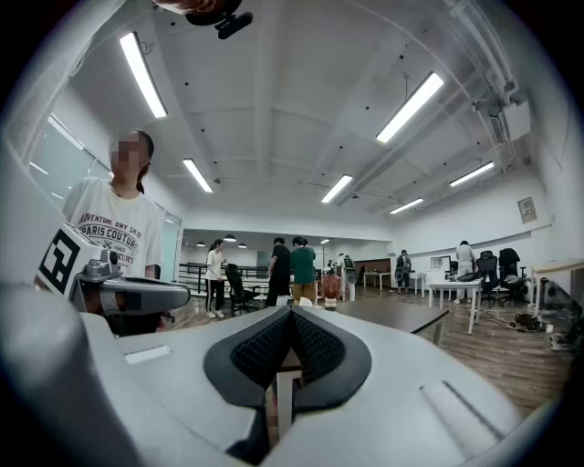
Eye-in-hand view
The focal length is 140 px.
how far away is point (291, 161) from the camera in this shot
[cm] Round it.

I'd say 331 centimetres.

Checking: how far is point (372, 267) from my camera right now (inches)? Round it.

Roughly 227 inches.

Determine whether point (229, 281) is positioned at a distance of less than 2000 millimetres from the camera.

No

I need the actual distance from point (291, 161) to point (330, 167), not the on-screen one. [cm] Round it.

Looks like 105 centimetres.

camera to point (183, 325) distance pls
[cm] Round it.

166 centimetres.

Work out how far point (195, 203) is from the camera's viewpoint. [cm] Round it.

387 centimetres.

